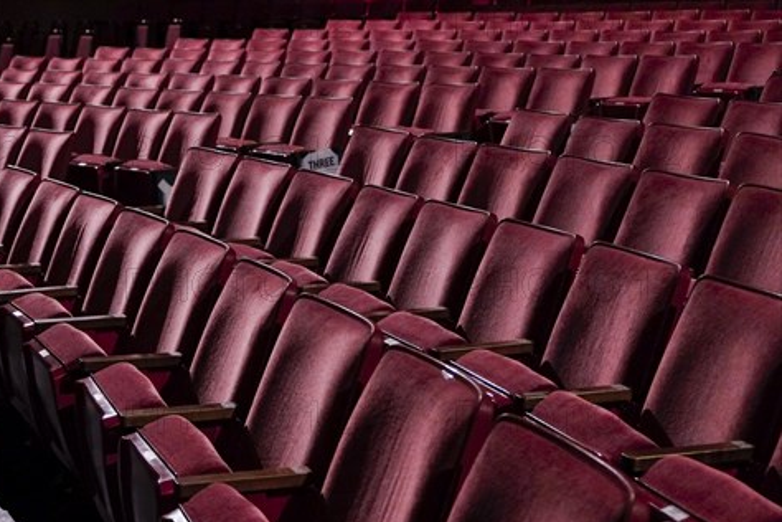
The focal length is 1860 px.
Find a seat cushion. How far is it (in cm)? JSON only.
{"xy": [589, 425], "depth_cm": 470.7}
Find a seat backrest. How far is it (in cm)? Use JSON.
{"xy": [403, 461], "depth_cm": 432.3}
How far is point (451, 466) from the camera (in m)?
4.19
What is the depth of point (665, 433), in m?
5.03
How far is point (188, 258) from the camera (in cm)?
613.2
